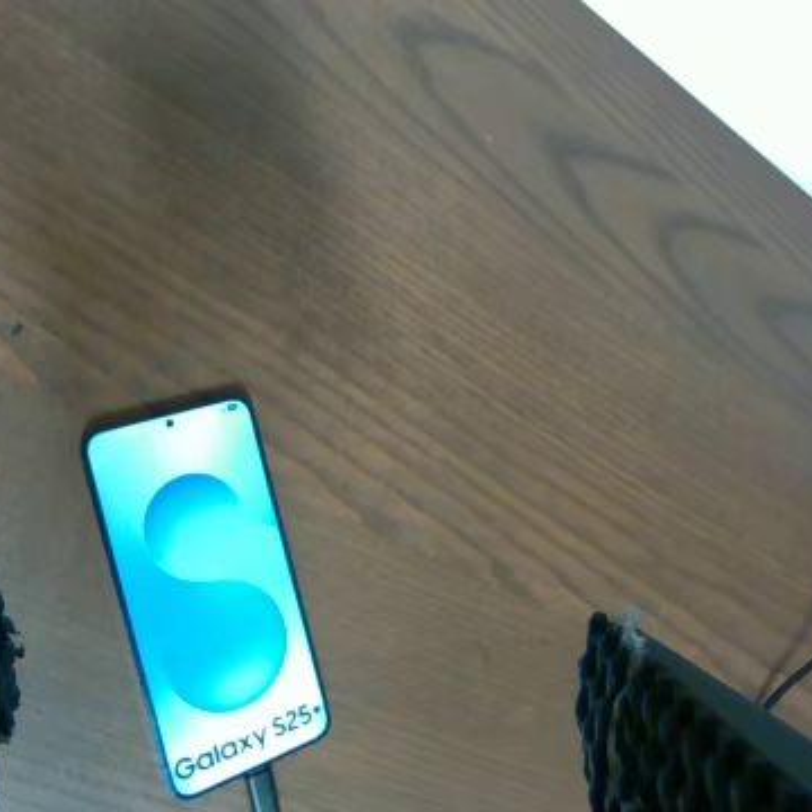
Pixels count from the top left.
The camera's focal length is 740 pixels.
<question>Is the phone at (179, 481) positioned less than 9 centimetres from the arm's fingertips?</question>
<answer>Nope.</answer>
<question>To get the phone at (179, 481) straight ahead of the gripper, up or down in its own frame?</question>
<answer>Down.</answer>
